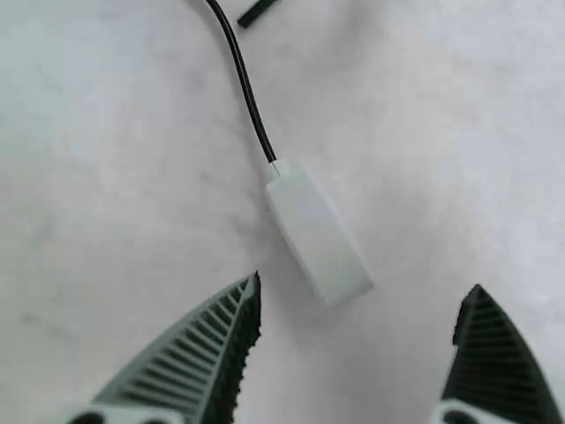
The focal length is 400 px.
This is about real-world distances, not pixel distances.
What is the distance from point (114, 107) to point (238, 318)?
9.8cm

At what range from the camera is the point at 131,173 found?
0.518 feet

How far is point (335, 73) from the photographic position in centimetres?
15.1

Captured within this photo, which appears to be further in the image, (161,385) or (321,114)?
(321,114)

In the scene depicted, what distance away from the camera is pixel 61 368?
16.8cm

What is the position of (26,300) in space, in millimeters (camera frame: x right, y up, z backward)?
(-102, -39, -166)

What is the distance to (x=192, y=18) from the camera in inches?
5.87

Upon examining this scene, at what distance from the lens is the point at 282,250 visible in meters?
0.160

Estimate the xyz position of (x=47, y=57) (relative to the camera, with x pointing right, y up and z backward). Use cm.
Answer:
(-8.6, 5.7, -15.4)

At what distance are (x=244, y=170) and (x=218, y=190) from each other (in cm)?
1.3

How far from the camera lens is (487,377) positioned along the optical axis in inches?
3.54

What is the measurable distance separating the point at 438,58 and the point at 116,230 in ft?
0.460

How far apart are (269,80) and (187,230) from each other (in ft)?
0.218

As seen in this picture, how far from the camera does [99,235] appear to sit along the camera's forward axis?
0.530ft

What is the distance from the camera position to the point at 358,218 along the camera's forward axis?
158 mm

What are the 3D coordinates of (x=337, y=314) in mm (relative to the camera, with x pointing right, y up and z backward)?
(26, -43, -163)

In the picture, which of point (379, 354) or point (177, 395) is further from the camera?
point (379, 354)

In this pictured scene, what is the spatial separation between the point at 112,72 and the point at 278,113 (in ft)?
0.213

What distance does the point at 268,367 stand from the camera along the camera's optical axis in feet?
0.539

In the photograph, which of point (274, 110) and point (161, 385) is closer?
point (161, 385)
